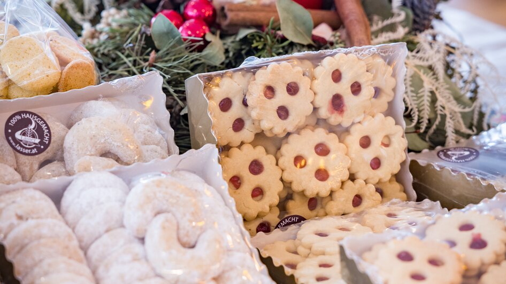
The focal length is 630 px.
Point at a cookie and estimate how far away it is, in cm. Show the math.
Pixel: (252, 180)
Opposite edges: (242, 145), (262, 215)
Size in pixels = sqrt((262 - 242)^2 + (215 - 145)^2) = 73 px
Physical size ≈ 5.3 cm
Depth = focal length * physical size / size in pixels = 630 * 5.3 / 73 = 45.7 cm
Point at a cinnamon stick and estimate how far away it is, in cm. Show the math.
Pixel: (266, 15)
Opposite edges: (219, 15), (339, 19)
Size in pixels = sqrt((339 - 219)^2 + (19 - 15)^2) = 120 px
Physical size ≈ 11.1 cm
Depth = focal length * physical size / size in pixels = 630 * 11.1 / 120 = 58.3 cm
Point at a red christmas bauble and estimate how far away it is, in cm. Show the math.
Pixel: (170, 17)
Opposite edges: (154, 15), (183, 20)
Size in pixels = sqrt((183 - 154)^2 + (20 - 15)^2) = 29 px
Physical size ≈ 2.7 cm
Depth = focal length * physical size / size in pixels = 630 * 2.7 / 29 = 58.7 cm
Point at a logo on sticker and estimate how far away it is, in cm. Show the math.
Pixel: (28, 133)
Opposite edges: (7, 118), (47, 148)
Size in pixels = sqrt((47 - 7)^2 + (148 - 118)^2) = 50 px
Physical size ≈ 3.3 cm
Depth = focal length * physical size / size in pixels = 630 * 3.3 / 50 = 41.6 cm
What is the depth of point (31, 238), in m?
0.349
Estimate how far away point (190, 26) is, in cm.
55.7
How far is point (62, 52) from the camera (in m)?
0.453
